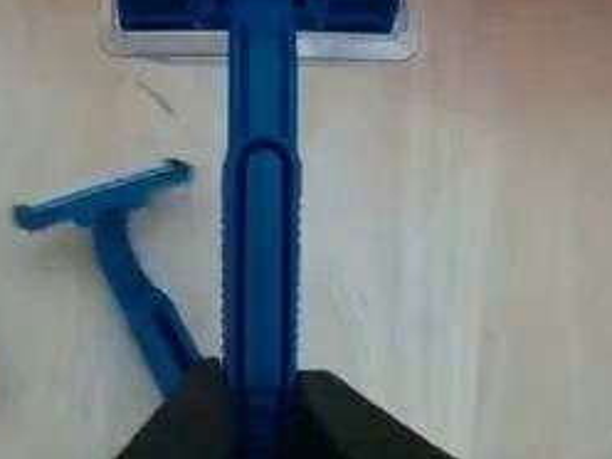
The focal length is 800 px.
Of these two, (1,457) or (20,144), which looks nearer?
(1,457)

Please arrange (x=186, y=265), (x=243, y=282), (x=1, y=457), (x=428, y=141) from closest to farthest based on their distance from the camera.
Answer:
1. (x=243, y=282)
2. (x=1, y=457)
3. (x=186, y=265)
4. (x=428, y=141)

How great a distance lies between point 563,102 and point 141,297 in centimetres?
12.1

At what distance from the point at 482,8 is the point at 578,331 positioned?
0.088 metres

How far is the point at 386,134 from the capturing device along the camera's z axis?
0.205m

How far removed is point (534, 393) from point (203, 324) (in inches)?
3.03

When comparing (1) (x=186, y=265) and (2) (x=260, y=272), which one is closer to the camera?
(2) (x=260, y=272)

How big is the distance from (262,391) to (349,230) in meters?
0.099

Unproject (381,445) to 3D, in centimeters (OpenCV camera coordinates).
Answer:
(0.7, 2.1, 8.0)

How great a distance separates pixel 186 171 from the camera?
0.185 meters

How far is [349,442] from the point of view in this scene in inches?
3.16

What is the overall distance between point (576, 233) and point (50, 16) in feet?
0.462

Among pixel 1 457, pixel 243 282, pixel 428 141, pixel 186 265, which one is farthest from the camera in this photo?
pixel 428 141

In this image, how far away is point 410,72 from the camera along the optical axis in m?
0.212

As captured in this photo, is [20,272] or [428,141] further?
[428,141]

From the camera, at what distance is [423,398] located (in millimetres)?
184

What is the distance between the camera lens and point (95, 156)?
0.186 meters

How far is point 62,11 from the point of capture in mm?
197

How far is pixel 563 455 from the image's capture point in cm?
18.7

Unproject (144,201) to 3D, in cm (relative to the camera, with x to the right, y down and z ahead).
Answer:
(-3.8, -0.7, 18.2)

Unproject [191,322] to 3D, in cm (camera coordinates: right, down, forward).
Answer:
(-2.6, 2.1, 17.8)

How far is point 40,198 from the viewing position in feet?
0.591

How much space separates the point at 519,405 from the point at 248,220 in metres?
0.110
